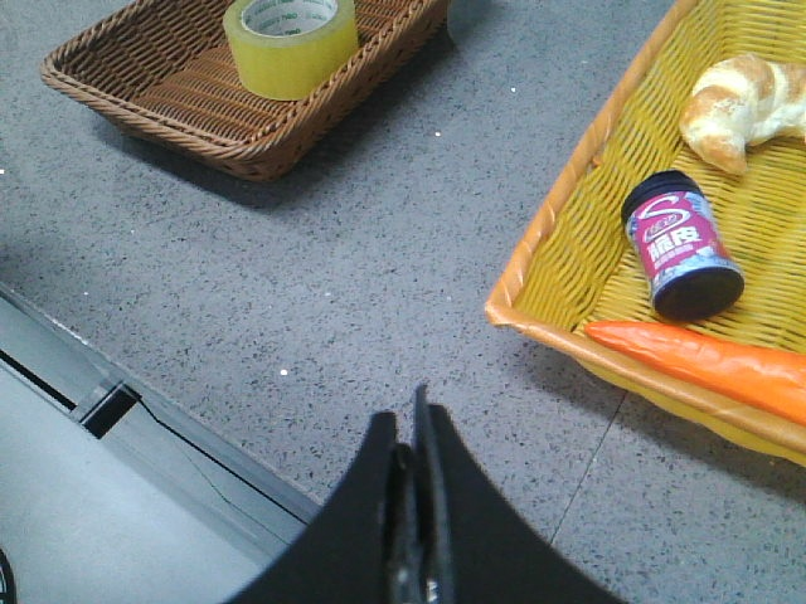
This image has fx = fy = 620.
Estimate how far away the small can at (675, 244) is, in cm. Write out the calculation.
True size ≈ 8.7 cm
Endpoints: (646, 180), (709, 316)
Apparent size = sqrt((709 - 646)^2 + (316 - 180)^2) = 150 px
Distance from the camera = focal length * true size / apparent size = 620 * 8.7 / 150 = 36.0 cm
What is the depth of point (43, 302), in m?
0.427
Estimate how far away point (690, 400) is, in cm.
26.7
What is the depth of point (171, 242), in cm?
45.4
